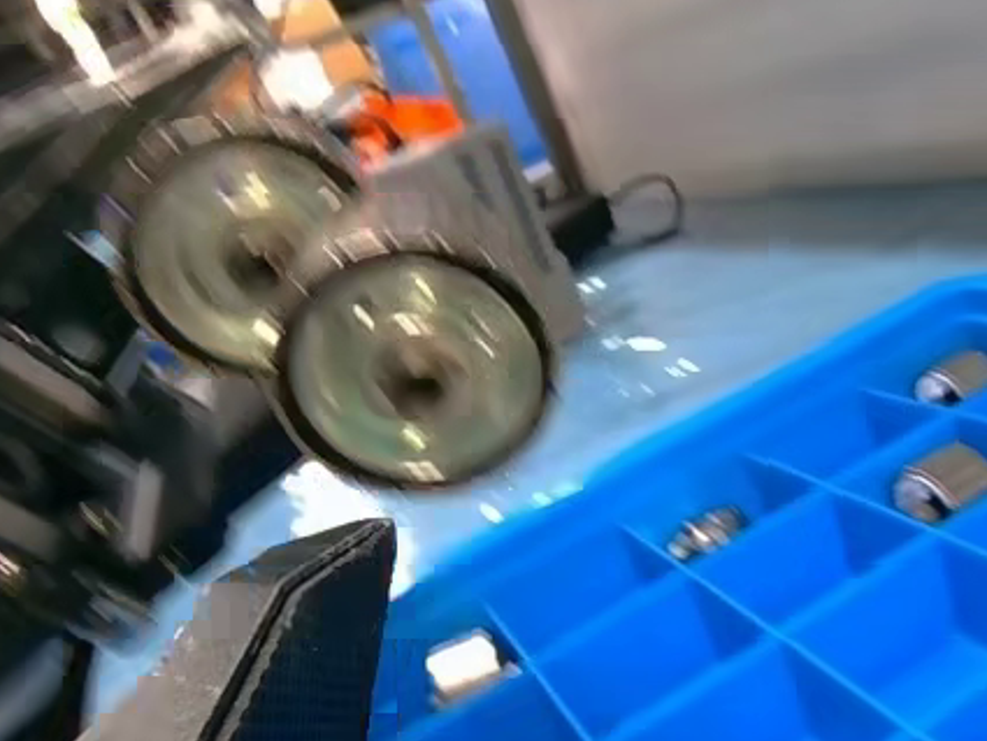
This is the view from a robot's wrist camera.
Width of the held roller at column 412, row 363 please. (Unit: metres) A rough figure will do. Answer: The held roller at column 412, row 363: about 0.03 metres.
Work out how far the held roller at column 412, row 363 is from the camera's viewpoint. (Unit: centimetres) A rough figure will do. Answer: It's 12 centimetres away.
